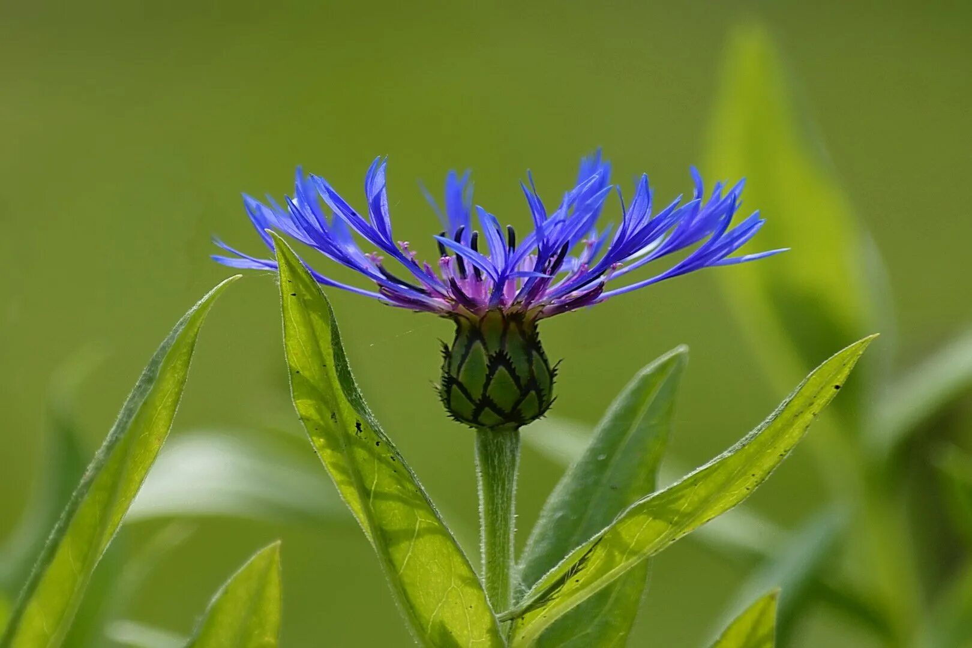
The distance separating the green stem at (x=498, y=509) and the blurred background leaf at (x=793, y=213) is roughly 12.1 centimeters.
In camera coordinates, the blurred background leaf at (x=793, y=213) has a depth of 28.4 centimeters.
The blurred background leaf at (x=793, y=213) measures 2.5 centimeters across.
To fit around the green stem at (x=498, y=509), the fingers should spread 0.4 centimeters.
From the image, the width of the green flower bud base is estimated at 1.3 centimeters.
